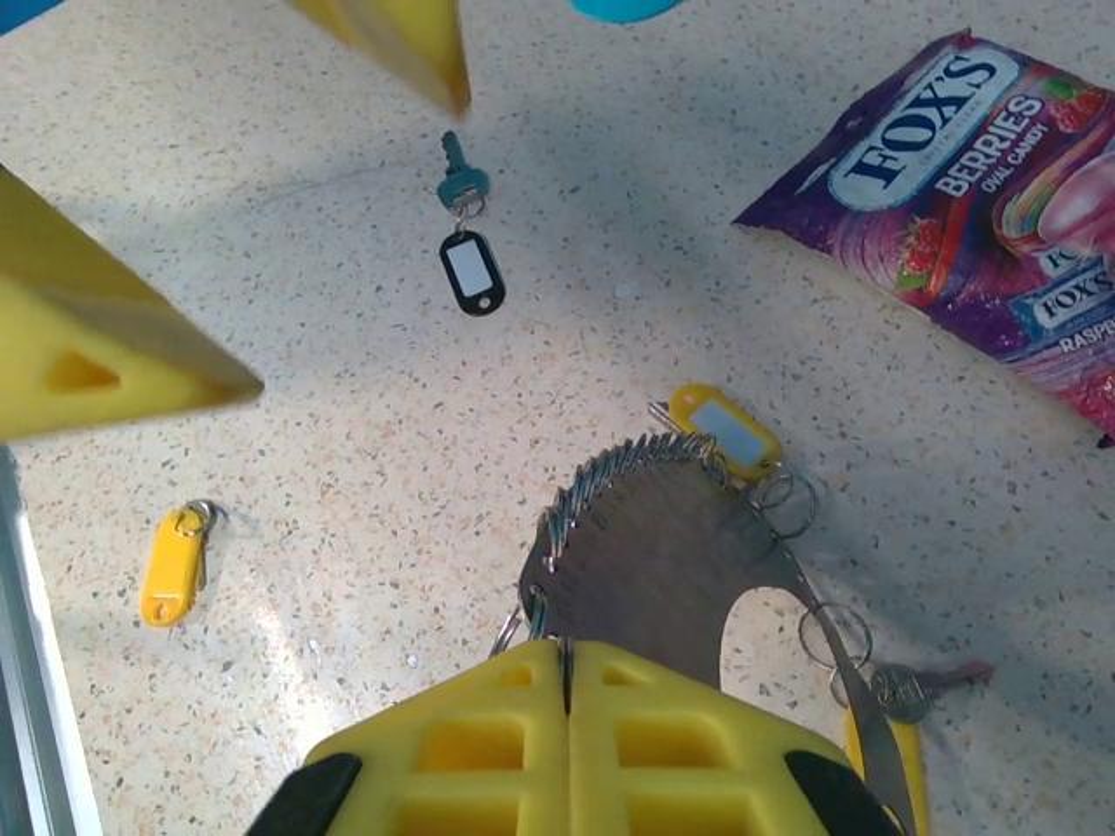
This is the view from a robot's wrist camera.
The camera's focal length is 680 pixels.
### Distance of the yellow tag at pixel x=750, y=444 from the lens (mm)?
261 mm

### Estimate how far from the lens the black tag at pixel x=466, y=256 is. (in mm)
323 mm

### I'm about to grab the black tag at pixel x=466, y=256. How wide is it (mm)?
23 mm

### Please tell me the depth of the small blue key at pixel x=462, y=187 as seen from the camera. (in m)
0.341 m

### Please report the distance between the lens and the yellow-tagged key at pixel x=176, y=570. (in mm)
279 mm

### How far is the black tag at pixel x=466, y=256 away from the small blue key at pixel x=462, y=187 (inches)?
1.7 in

